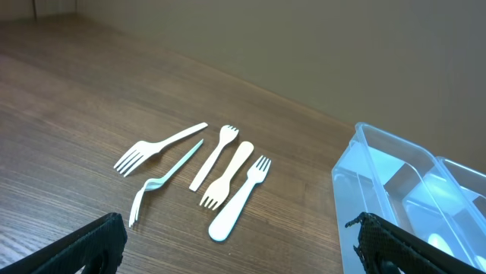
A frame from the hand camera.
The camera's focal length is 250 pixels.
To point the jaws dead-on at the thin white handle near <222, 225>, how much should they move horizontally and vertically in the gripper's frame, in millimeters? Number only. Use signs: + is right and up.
-24, -139
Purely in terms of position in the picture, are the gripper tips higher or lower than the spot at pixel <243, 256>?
higher
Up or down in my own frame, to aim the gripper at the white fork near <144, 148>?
down
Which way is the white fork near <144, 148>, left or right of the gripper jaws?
left
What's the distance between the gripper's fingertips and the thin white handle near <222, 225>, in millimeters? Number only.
195
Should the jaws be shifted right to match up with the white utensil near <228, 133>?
no
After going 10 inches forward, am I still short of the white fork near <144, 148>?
no
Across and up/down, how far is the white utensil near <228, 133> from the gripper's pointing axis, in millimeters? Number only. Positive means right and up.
-24, -102
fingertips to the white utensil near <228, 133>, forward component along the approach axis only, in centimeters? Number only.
30.1
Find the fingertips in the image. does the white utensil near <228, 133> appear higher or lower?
higher
